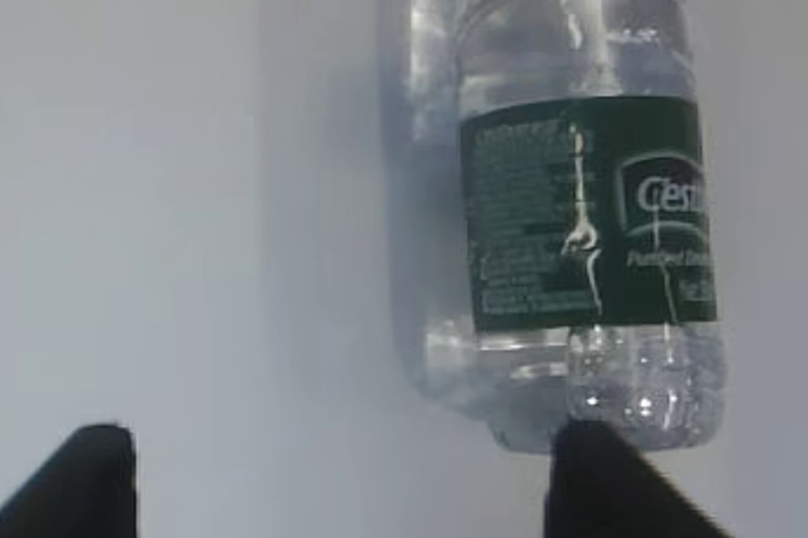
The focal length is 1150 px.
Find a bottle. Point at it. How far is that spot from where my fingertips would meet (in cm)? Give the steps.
Where the fingertips would meet: at (343, 505), depth ≈ 12.0 cm
Bottle: at (586, 198), depth ≈ 26.6 cm
Forward = object depth − fingertip depth = 26.6 − 12.0 = 14.6 cm
Right of the fingertips ≈ 5.9 cm
Down from the fingertips ≈ -3.2 cm
Straight-line distance = √(forward² + right² + down²) = √(14.6² + 5.9² + (-3.2)²) = 16.1 cm
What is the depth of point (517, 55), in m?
0.28
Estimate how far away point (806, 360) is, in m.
0.33
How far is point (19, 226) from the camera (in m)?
0.30
